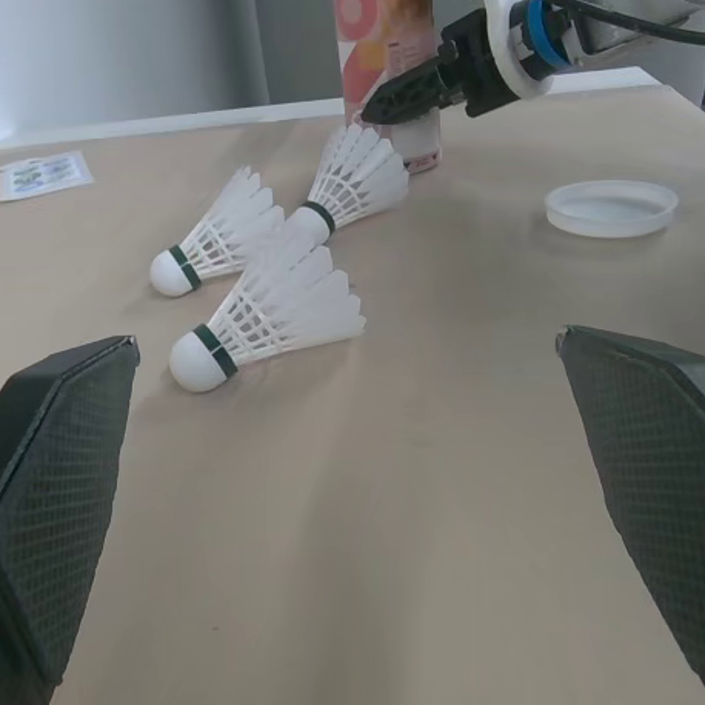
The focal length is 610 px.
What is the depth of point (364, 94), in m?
0.426
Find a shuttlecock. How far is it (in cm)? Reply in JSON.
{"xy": [242, 219], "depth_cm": 33.0}
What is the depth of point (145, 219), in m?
0.447
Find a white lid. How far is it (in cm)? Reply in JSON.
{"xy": [591, 208], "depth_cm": 35.5}
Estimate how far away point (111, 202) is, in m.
0.495
